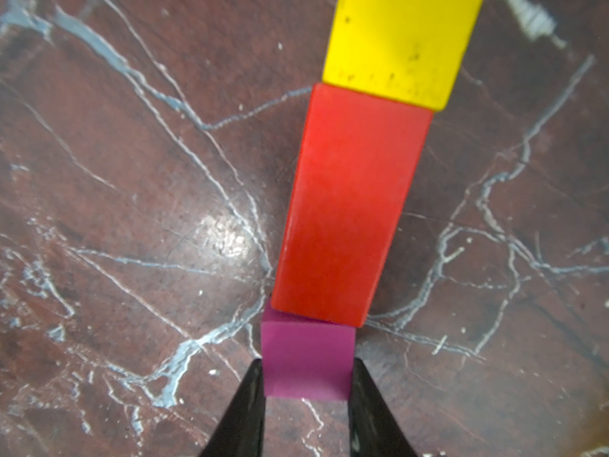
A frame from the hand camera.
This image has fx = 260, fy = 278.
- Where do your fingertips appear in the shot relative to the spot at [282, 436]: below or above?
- above
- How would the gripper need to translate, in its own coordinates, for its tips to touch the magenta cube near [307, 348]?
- right 0.00 m, up 0.02 m, back 0.01 m
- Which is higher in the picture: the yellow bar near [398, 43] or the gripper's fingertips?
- the yellow bar near [398, 43]
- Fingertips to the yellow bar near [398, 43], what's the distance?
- approx. 0.10 m
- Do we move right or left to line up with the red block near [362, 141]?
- right
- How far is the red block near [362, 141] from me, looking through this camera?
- approx. 0.06 m
